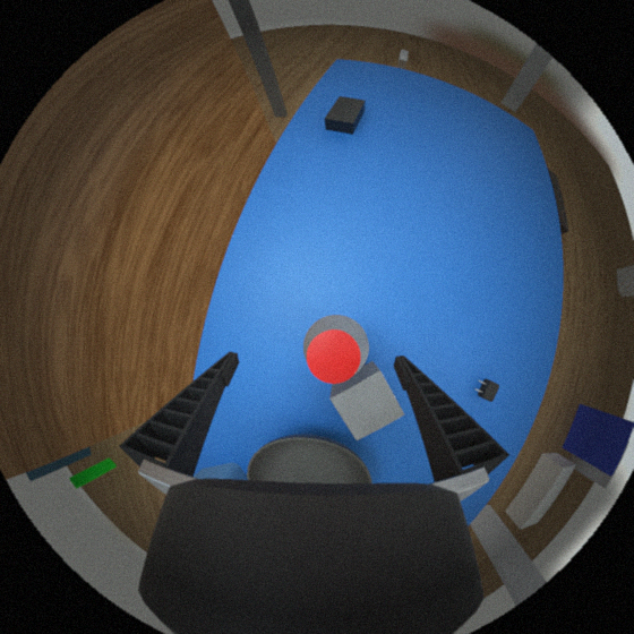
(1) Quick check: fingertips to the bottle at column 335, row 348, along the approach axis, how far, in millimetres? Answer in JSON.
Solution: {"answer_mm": 8}
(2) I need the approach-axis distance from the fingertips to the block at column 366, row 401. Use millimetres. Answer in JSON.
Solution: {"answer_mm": 60}
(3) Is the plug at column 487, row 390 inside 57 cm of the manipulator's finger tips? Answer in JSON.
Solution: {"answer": true}
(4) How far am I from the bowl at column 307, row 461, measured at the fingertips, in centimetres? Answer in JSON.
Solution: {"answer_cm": 24}
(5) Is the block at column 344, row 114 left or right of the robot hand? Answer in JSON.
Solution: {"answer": "right"}
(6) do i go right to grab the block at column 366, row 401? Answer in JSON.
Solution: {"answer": true}
